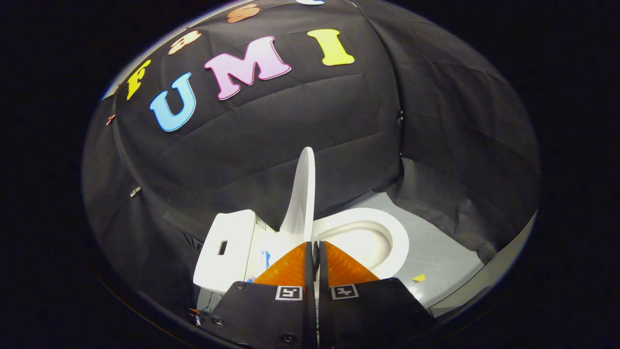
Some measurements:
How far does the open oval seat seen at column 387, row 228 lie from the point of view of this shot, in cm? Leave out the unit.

49.2

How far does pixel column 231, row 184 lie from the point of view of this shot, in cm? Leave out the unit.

84.3

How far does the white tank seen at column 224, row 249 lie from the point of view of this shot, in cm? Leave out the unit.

39.7

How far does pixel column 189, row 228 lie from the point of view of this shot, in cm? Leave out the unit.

91.9

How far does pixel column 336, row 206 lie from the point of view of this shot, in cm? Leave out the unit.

118.4

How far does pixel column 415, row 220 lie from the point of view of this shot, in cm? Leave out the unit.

91.6

